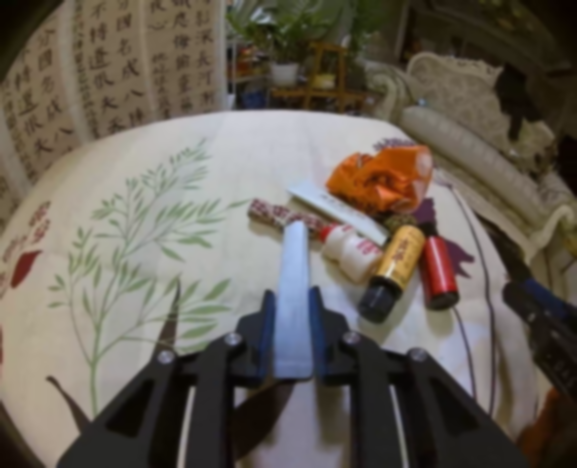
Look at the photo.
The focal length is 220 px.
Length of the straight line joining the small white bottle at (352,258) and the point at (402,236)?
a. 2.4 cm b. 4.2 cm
b
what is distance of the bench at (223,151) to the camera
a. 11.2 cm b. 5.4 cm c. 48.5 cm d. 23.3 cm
d
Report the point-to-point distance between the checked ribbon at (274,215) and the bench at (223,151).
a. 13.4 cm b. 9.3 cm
a
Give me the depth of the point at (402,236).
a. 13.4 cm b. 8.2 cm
a
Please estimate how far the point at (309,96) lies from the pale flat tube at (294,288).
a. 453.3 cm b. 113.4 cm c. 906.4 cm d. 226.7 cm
b
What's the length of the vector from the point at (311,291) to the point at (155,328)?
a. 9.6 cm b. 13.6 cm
a
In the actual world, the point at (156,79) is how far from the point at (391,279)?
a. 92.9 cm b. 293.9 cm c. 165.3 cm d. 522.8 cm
a
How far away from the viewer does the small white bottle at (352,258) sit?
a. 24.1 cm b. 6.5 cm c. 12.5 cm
c
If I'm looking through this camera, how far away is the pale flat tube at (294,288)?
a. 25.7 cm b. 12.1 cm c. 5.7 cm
b
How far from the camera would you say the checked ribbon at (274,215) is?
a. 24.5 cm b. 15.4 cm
b
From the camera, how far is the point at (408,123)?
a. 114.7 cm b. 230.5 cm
a
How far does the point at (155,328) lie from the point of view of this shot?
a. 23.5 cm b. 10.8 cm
b
